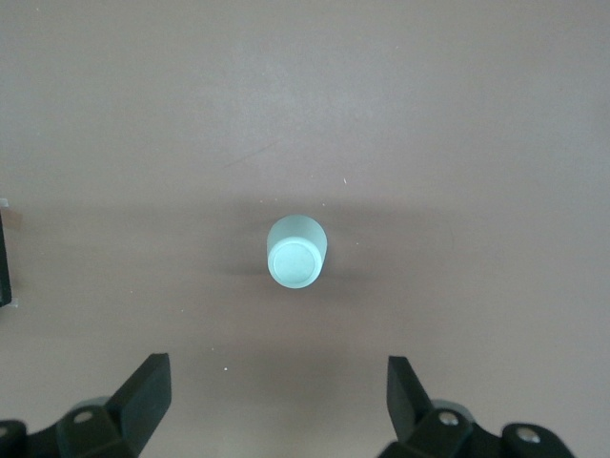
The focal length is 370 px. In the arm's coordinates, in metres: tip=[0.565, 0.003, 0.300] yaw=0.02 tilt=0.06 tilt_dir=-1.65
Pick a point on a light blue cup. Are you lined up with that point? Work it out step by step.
Light blue cup: pixel (297, 242)
Where the gripper would land: (296, 250)
Error right in the image ≈ 0.002 m
Error up in the image ≈ 0.008 m
Image right, in the arm's axes = (cos(yaw), sin(yaw)) = (cos(0.02), sin(0.02)) = (1.000, 0.020)
Image up, in the arm's axes = (-sin(yaw), cos(yaw)) = (-0.020, 1.000)
Move = error right × image right + error up × image up = 0.002 × (1.000, 0.020) + 0.008 × (-0.020, 1.000) = (0.002, 0.008) m
Goal = tip + move = (0.565, 0.003) + (0.002, 0.008) = (0.567, 0.011) m
Distance to move = √(0.002² + 0.008²) = 0.008 m
Lined up (within 0.02 m)? 0.008 < 0.02, so yes
